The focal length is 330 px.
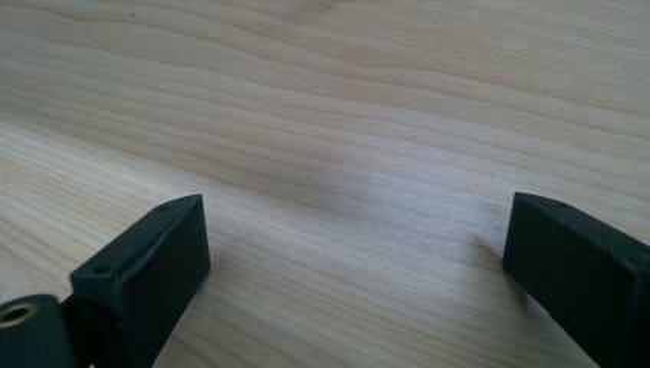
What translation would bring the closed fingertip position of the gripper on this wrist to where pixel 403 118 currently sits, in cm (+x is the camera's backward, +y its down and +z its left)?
(-0.2, -3.1, -1.9)

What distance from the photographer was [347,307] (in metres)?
0.087

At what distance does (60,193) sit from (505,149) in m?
0.141

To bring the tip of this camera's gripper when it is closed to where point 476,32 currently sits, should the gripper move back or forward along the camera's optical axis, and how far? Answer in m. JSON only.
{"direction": "forward", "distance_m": 0.023}

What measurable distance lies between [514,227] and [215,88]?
0.105 m

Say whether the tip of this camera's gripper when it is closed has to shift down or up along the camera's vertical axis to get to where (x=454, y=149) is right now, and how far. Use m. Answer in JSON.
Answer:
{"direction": "up", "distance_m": 0.020}

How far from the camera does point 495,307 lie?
0.087 metres

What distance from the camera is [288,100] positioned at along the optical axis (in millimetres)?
118

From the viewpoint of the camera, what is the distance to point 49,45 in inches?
5.08

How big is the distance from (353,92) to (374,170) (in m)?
0.033

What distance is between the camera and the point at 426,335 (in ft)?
0.275

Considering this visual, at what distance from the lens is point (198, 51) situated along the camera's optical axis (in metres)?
0.129

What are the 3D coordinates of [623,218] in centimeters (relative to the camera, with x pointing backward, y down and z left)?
(-9.9, 1.0, -9.0)

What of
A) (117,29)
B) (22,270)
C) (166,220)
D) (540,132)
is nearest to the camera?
(166,220)

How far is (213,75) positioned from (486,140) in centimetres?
9.9

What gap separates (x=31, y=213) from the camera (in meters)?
0.097

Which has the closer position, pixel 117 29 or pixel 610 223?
pixel 610 223

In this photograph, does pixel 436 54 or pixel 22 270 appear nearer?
pixel 22 270

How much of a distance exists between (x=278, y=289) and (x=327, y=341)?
0.72 inches

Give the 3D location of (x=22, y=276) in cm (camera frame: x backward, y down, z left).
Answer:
(-8.9, 2.5, 8.1)

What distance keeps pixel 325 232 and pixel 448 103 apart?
0.213 ft

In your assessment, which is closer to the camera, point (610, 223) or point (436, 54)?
point (610, 223)

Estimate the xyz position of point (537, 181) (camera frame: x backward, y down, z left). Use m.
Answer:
(-0.104, -0.001, -0.067)

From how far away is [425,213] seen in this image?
0.325 ft

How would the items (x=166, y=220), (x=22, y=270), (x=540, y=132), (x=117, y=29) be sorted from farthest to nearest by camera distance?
(x=117, y=29)
(x=540, y=132)
(x=22, y=270)
(x=166, y=220)

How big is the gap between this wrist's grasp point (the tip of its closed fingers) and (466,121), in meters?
0.050

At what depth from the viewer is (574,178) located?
105 mm
